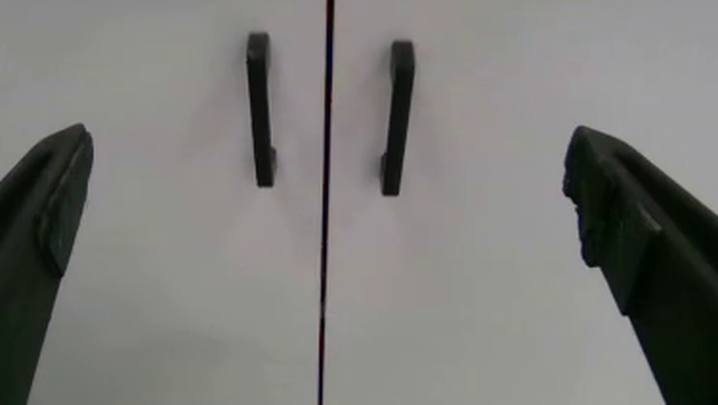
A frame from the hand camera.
the point at (707,31)-to-point at (358,285) depth gap: 153 mm
the point at (613,69)-to-point at (506,383) depth gap: 253 mm
the point at (411,159)-to-point at (562,302) depth gap: 119 mm
the point at (338,113) distance from lens: 406 mm
